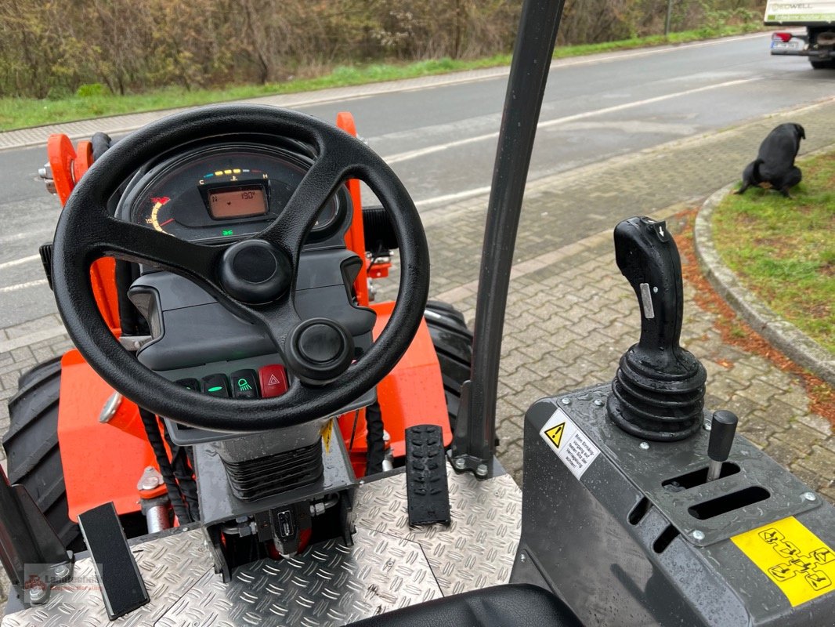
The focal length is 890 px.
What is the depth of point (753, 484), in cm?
85.6
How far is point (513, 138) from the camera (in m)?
1.001
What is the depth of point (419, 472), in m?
1.214
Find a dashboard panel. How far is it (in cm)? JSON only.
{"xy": [225, 192], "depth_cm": 96.1}
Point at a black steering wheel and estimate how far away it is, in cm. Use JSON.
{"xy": [236, 268], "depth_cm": 86.2}
